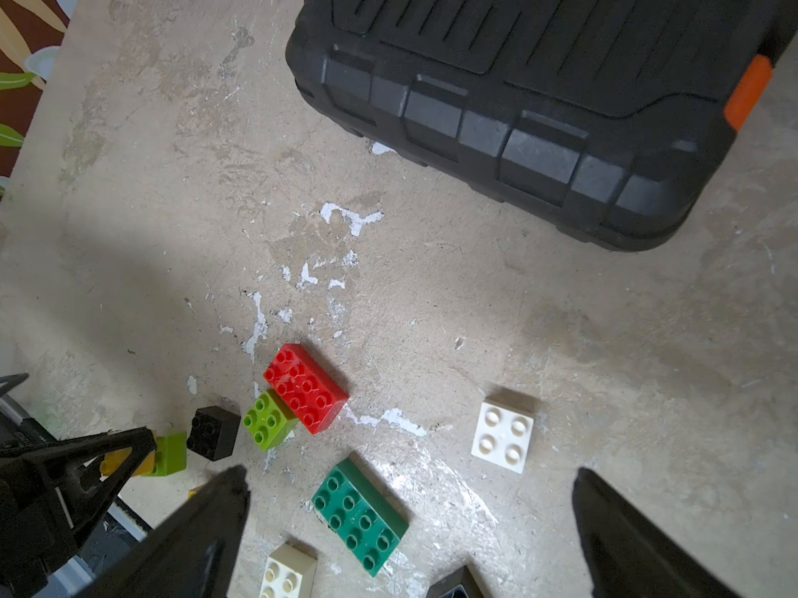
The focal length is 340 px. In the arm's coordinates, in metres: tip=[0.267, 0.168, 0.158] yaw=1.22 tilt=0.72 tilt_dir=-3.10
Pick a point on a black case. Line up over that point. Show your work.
Black case: at (562, 102)
Going straight down, the gripper lands at: (472, 418)
Offset right in the picture ≈ 0.060 m
Offset up in the picture ≈ 0.153 m
Picture right, in the arm's axes = (cos(yaw), sin(yaw)) = (cos(1.22), sin(1.22)) = (0.344, 0.939)
Picture up, in the arm's axes = (-sin(yaw), cos(yaw)) = (-0.939, 0.344)
Move = offset right · picture right + offset up · picture up = 0.060 · (0.344, 0.939) + 0.153 · (-0.939, 0.344) = (-0.123, 0.109) m
Goal = tip + move = (0.267, 0.168) + (-0.123, 0.109) = (0.144, 0.277) m
Length of the move = √((-0.123)² + 0.109²) = 0.164 m
Already lined up (within 0.02 m)? 0.164 ≥ 0.02, so no
